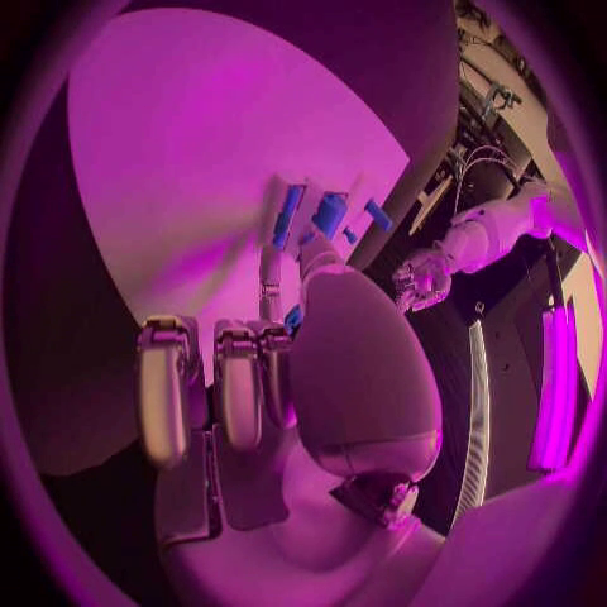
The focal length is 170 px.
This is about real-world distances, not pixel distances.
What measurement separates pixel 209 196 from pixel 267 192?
0.043 metres

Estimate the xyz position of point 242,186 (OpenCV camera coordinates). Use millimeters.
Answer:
(-36, -59, 95)

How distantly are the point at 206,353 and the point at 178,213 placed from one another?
0.172m

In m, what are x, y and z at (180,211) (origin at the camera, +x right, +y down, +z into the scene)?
(-0.066, -0.041, 0.076)

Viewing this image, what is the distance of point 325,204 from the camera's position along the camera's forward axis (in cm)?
13.1

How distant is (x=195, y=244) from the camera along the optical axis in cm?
9.8

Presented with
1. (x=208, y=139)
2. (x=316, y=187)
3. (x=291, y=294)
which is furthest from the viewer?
(x=291, y=294)

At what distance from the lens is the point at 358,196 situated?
0.203 meters

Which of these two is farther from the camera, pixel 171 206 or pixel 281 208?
pixel 281 208

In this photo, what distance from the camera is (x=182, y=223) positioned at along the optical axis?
0.267 ft

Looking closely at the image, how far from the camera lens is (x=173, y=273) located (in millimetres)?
98

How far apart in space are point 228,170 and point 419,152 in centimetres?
36.0

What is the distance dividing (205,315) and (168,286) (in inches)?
2.29

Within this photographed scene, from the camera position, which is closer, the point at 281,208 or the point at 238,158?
the point at 238,158

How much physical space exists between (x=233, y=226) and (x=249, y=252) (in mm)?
33

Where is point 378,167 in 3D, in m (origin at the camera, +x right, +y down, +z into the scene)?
(0.106, -0.145, 0.185)

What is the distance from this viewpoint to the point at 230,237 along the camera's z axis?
4.60 inches

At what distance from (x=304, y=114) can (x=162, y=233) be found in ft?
0.339

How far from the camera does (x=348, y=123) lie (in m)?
0.106

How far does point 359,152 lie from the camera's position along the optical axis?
14.2 cm

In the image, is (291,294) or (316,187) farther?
(291,294)

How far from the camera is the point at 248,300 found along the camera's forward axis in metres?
0.198

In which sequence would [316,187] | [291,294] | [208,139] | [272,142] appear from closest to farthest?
[208,139]
[272,142]
[316,187]
[291,294]
